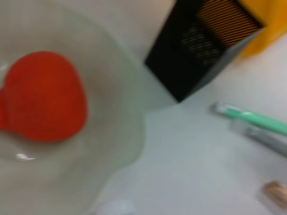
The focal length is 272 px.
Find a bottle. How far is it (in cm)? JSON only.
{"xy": [114, 208], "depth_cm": 26.5}
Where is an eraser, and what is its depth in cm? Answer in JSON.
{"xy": [277, 192], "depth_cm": 32.1}
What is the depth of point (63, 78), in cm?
23.7
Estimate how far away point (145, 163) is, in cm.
29.5
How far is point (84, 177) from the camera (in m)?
0.265
